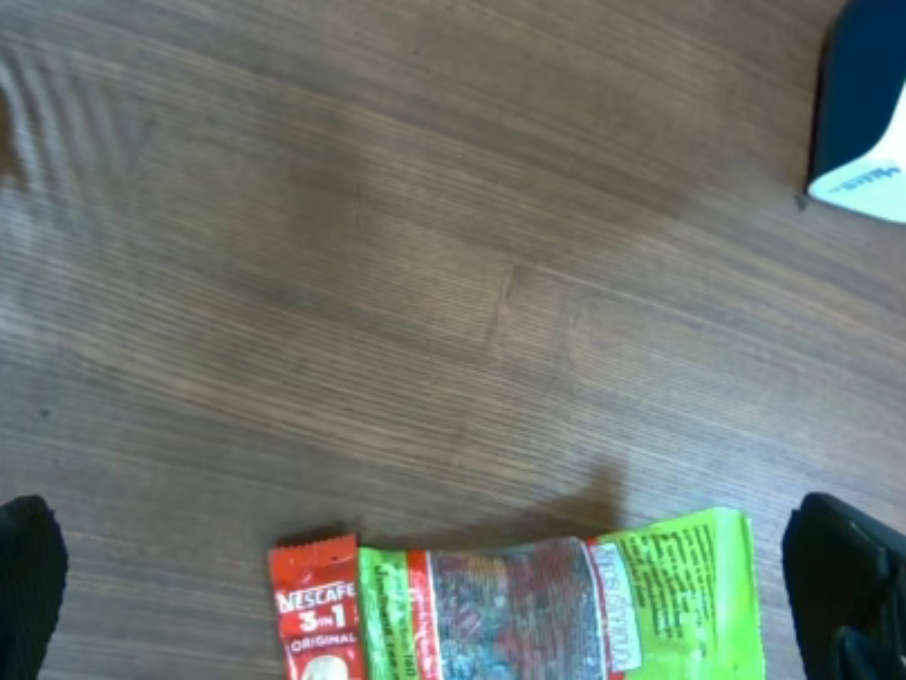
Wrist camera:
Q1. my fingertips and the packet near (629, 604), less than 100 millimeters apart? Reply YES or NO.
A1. NO

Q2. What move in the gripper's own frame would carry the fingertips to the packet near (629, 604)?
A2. 79 millimeters to the right / 170 millimeters down / 130 millimeters forward

